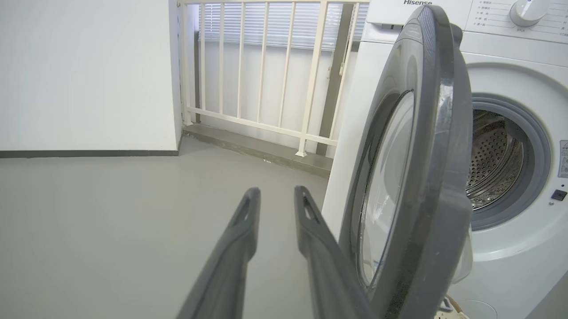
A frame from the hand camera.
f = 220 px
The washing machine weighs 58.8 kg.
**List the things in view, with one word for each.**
Washer, railing, floor, wall, blinds, gripper

**How far does the camera sit from the spot at 313,67 in meters? Round it. Just the number.**
1.17

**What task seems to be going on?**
The gripper seems to be opening or closing the washing machine, or about to load or unload it.

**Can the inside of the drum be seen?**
Yes, it can.

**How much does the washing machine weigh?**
The washing machine weighs 58.8 kg.

**Work out how far the door at pixel 444,133 is from the spot at 242,64. Answer in meters. Round it. Just the number.**
1.37

**which one closer to camera, the spot at 242,64 or the door at pixel 444,133?**
door at pixel 444,133

